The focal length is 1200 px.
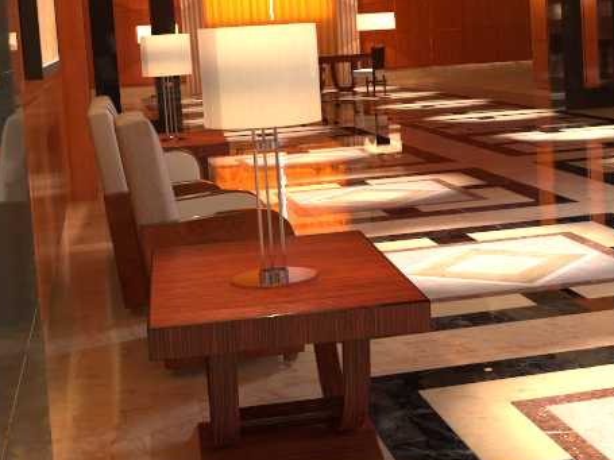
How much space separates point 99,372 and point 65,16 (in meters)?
5.37

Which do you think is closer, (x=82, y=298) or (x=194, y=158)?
(x=82, y=298)

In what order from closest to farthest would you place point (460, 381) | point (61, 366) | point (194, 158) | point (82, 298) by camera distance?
point (460, 381) → point (61, 366) → point (82, 298) → point (194, 158)

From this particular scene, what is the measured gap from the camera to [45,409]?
10.2ft

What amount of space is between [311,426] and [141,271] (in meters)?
1.99

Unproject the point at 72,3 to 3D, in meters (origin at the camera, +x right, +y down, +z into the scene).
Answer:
(-1.83, -1.77, 9.44)

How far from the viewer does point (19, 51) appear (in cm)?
404

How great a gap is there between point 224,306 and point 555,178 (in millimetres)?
6269

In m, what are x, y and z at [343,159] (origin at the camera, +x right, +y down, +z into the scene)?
(0.35, -0.67, 11.37)

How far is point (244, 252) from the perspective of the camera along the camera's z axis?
398 centimetres

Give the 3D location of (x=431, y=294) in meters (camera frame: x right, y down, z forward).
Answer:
(0.58, 0.30, 5.54)

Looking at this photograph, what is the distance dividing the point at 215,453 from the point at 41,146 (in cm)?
183

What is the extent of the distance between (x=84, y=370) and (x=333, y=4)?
72.8 feet

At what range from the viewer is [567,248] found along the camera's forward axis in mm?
6359

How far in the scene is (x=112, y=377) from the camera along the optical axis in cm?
461

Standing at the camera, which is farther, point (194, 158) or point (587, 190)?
point (587, 190)

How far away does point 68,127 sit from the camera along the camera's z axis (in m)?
9.59

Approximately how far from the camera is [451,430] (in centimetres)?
371

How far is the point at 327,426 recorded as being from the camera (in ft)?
12.2

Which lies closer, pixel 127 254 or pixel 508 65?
pixel 127 254

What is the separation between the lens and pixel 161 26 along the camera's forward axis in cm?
1434

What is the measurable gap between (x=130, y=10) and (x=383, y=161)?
1572 cm

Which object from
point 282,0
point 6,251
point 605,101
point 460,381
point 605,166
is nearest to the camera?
point 6,251
